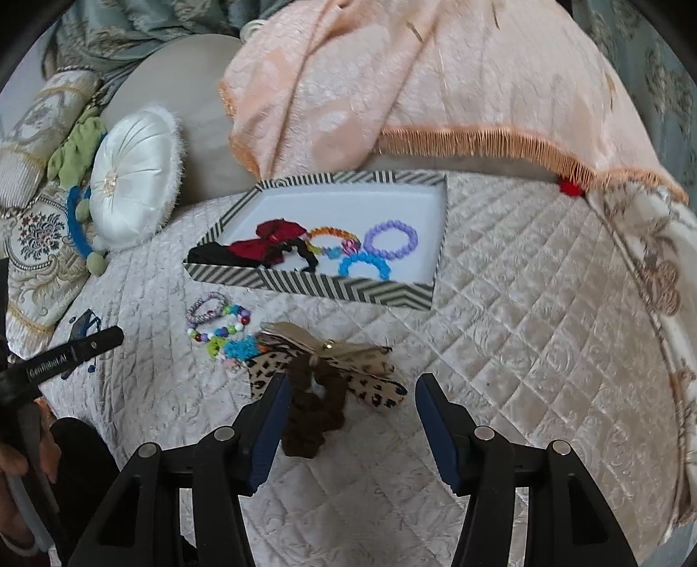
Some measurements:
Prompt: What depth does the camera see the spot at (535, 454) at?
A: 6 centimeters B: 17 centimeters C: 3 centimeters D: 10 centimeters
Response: A

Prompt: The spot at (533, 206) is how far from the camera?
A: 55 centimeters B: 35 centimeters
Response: B

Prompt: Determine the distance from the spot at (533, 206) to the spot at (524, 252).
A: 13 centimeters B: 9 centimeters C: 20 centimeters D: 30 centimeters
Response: A

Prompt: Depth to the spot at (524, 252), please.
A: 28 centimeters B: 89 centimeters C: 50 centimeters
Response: A

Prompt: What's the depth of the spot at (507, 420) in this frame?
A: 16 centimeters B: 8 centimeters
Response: A

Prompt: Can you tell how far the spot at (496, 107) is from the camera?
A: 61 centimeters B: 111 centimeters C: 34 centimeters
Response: C

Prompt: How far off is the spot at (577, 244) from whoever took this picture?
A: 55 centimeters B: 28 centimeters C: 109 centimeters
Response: B

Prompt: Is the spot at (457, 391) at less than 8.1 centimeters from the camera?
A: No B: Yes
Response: A

